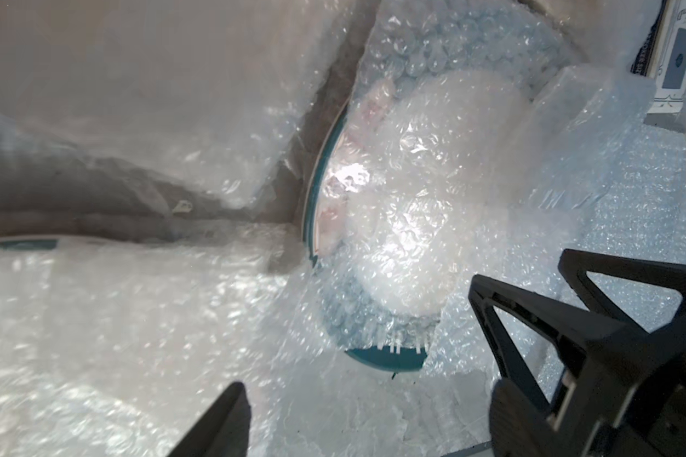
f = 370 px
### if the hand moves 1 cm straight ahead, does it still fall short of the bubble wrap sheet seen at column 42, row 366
yes

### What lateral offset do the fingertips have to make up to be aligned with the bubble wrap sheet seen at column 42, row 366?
left by 0.114 m

